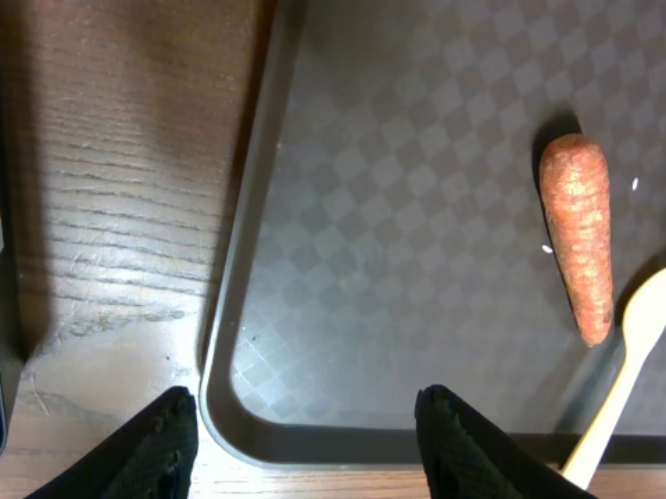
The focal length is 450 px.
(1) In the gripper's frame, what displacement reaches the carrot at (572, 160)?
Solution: Right 11.3 cm, up 2.4 cm, forward 11.4 cm.
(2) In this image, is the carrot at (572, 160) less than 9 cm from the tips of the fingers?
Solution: No.
